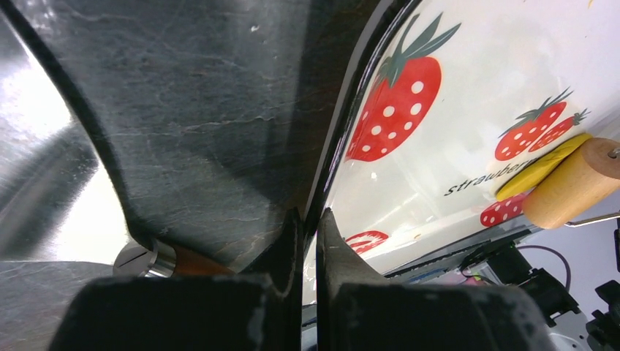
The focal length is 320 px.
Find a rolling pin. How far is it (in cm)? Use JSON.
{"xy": [582, 182], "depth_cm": 25.9}
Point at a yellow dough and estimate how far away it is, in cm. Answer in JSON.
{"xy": [534, 173], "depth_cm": 27.4}
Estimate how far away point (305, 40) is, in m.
0.083
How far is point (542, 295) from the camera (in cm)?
53.5
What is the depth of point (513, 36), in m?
0.122
